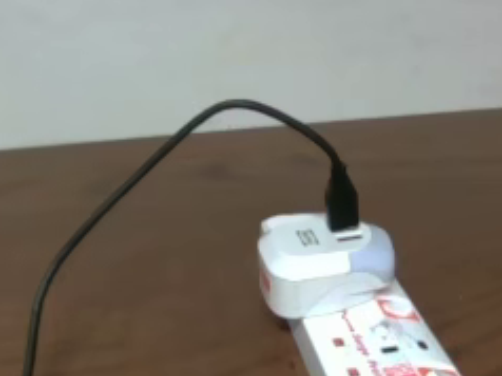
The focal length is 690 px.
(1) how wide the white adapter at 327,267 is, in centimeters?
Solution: The true width of the white adapter at 327,267 is 7.0 cm.
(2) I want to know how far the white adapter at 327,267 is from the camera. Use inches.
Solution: The white adapter at 327,267 lies at roughly 13.5 in from the camera.
